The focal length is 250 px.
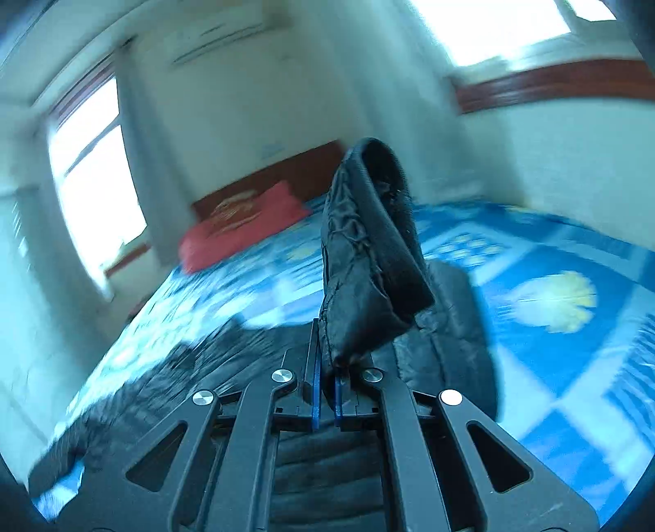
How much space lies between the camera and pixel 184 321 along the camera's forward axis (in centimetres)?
69.2

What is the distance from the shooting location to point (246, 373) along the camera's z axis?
35.6 centimetres

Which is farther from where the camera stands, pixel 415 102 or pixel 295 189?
pixel 295 189

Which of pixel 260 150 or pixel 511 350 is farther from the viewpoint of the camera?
pixel 260 150

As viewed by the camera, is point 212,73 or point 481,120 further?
point 212,73

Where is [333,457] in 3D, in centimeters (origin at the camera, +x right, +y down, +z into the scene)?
(0.5, 18.3, 19.3)

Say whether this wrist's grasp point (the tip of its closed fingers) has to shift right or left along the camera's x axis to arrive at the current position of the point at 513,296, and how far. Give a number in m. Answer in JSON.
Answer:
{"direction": "right", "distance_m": 0.271}

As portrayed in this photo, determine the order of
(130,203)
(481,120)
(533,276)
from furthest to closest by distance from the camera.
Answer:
1. (130,203)
2. (481,120)
3. (533,276)

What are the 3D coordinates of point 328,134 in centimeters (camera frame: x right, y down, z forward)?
(-0.2, -94.3, 164.4)

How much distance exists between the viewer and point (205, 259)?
127.8 cm

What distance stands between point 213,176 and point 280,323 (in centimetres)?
150.7

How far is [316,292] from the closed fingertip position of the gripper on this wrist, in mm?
420

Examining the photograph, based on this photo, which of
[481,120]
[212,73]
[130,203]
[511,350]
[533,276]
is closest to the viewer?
[511,350]

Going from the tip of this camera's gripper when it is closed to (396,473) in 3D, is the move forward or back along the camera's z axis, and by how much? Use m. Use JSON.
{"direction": "back", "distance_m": 0.088}

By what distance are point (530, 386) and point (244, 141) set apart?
6.213 feet

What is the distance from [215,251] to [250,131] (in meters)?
0.911

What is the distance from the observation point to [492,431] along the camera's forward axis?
48 mm

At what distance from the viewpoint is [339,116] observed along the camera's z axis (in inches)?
63.04

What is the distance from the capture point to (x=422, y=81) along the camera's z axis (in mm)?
461

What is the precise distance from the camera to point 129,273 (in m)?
1.634

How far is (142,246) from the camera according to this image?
1632 mm

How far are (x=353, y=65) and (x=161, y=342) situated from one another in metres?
1.045

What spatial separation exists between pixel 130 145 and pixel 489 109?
2.044 m

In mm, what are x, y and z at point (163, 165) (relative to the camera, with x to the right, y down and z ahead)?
(-1164, -716, 1414)

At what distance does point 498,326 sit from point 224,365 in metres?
0.426

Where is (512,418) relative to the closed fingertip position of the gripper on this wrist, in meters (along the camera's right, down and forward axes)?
(0.177, 0.110, 0.033)

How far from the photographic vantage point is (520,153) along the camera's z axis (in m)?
0.405
